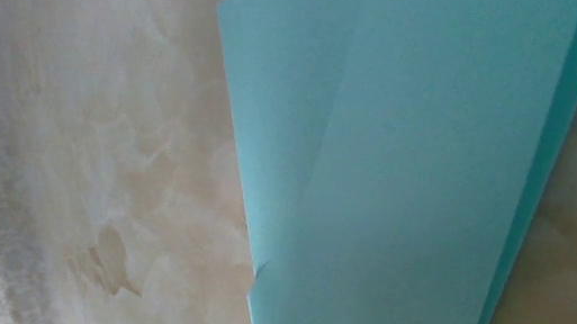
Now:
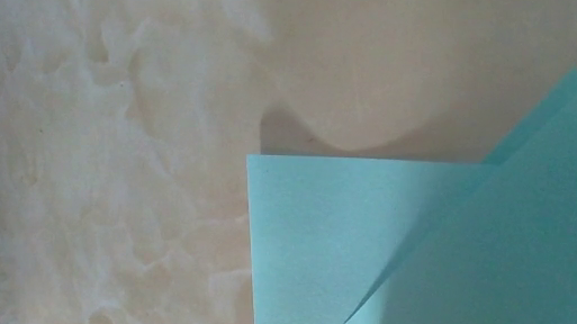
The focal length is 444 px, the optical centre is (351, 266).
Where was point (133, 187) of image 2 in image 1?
[131, 66]
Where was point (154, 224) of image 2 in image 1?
[155, 105]
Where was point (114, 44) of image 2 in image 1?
out of view
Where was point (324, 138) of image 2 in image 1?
out of view
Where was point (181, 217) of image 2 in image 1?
[181, 87]
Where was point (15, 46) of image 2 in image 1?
out of view
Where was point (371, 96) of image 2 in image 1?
out of view
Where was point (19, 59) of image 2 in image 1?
out of view
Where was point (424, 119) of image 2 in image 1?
out of view
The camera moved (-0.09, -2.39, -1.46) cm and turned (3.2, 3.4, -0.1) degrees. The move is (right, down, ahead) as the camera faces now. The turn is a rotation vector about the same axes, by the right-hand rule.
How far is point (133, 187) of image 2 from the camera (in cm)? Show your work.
In image 1: (131, 66)
Lens distortion: small
Corrected for the turn = (131, 66) rotated by (-3.2, -3.4, 0.1) degrees = (103, 89)
Shift in y = 89 - 187 = -98 px
Pixels from centre = 89 - 266 = -177 px
Depth = (focal length × move down - pixels from centre × move ahead) / shift = (444 × (-2.39) - (-177) × (-1.46)) / (-98) = (-1061.16 - 258.42) / (-98) = -1319.58 / (-98) = 13.5 cm
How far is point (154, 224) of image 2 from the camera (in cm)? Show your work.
In image 1: (155, 105)
Lens distortion: small
Corrected for the turn = (155, 105) rotated by (-3.2, -3.4, 0.1) degrees = (127, 128)
Shift in y = 128 - 224 = -96 px
Pixels from centre = 128 - 266 = -138 px
Depth = (focal length × move down - pixels from centre × move ahead) / shift = (444 × (-2.39) - (-138) × (-1.46)) / (-96) = (-1061.16 - 201.48) / (-96) = -1262.64 / (-96) = 13.2 cm
